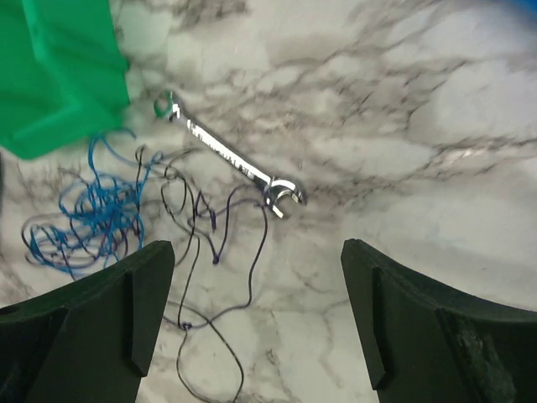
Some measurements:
In the picture, is moving to the green bin @ (64, 41) from the centre a move away from or towards the right edge?
=> Away from.
If the green bin @ (64, 41) were pushed sideways toward the image's middle, would it go left or right?
=> Right.
